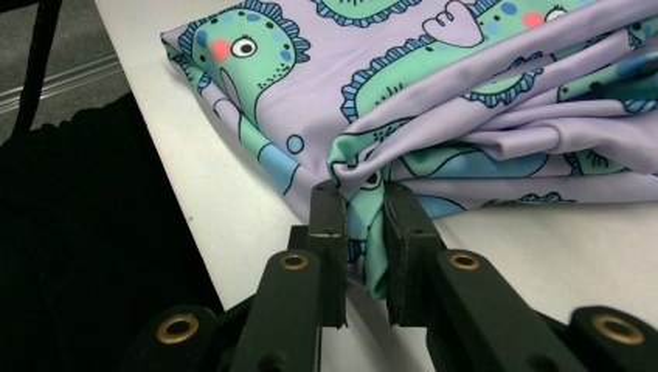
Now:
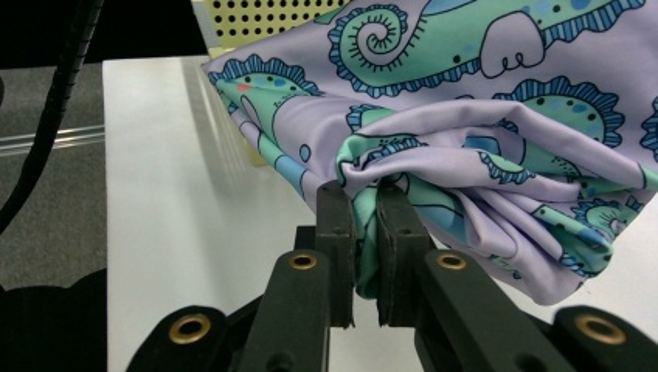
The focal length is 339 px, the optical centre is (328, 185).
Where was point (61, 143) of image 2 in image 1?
[46, 92]
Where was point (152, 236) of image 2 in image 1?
out of view
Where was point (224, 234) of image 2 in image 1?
out of view
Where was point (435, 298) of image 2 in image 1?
on the gripper
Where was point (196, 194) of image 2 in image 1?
out of view
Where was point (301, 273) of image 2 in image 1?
on the gripper
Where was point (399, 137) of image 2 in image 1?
moved
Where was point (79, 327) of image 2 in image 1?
[100, 143]
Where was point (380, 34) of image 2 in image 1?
out of view
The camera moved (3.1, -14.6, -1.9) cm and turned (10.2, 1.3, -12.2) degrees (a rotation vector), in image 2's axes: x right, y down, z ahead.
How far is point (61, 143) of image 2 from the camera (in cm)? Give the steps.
Match in image 1: (46, 92)
Lens distortion: small
Without the rotation = (46, 92) rotated by (-10.2, -1.3, 12.2) degrees = (66, 97)
Disparity in y = 97 - 143 = -46 px
Pixels from centre = 97 - 185 = -88 px
Depth = (focal length · move down - pixels from centre · move ahead) / disparity = (339 · (-14.6) - (-88) · (-1.9)) / (-46) = (-4949.4 - 167.2) / (-46) = -5116.6 / (-46) = 111.2 cm
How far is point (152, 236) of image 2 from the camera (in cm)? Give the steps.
Match in image 1: out of view, so can't triangulate
Depth ≈ 23.7 cm
